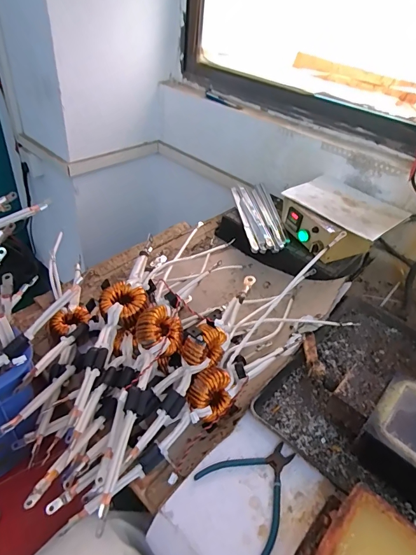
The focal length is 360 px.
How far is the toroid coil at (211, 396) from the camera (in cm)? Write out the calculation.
Opposite edges: (207, 368), (207, 426)
Physical size ~ 9.0 cm
Apparent size = 426 - 368 = 58 px
Depth = focal length * physical size / apparent size = 360 * 9.0 / 58 = 55.9 cm
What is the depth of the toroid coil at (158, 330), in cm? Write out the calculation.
Opposite edges: (163, 305), (163, 356)
Physical size ~ 8.1 cm
Apparent size = 356 - 305 = 51 px
Depth = focal length * physical size / apparent size = 360 * 8.1 / 51 = 57.2 cm
